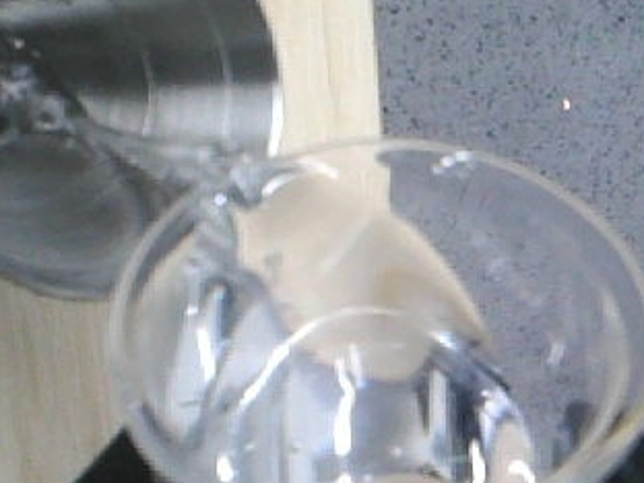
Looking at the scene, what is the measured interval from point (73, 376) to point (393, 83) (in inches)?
5.34

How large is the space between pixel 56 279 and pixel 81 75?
0.028 metres

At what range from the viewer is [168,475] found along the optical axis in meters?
0.103

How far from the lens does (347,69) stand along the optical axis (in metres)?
0.295

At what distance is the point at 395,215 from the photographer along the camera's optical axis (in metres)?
0.115

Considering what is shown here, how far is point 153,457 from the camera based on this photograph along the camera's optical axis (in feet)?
0.335

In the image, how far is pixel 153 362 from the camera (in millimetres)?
101

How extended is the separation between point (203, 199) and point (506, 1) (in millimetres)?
241

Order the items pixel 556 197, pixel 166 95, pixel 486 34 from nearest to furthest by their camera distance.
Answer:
pixel 166 95, pixel 556 197, pixel 486 34

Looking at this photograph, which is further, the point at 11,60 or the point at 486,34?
the point at 486,34

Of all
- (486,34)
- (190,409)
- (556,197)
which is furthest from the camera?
(486,34)

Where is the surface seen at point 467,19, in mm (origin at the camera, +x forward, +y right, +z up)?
(338, 49, 75)

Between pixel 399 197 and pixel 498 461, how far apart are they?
34 mm

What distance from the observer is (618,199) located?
0.388 metres

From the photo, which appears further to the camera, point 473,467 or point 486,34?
point 486,34

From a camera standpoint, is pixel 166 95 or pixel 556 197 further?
pixel 556 197

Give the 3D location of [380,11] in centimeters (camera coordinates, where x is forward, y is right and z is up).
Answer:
(31.9, 1.9, 7.3)

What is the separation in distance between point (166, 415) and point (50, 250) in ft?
0.103

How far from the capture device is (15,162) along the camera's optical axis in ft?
0.421

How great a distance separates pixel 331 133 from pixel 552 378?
6.93 inches

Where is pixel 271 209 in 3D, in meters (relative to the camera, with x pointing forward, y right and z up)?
(0.115, -0.006, 0.004)

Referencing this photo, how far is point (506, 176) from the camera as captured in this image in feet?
0.561

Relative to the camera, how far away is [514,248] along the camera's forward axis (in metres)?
0.128
